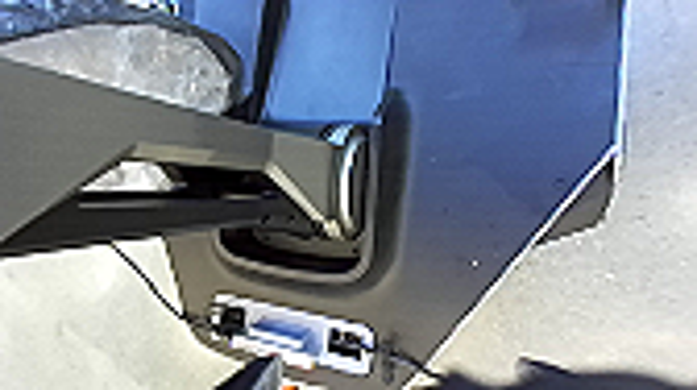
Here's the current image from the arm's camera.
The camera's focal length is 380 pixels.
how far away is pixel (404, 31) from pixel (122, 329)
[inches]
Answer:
~43.9 inches
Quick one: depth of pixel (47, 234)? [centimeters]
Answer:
~15.6 centimeters
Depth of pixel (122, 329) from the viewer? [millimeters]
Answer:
~1066 millimeters
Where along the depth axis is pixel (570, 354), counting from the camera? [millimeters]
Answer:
~612 millimeters
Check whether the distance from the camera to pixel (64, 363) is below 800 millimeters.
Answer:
no
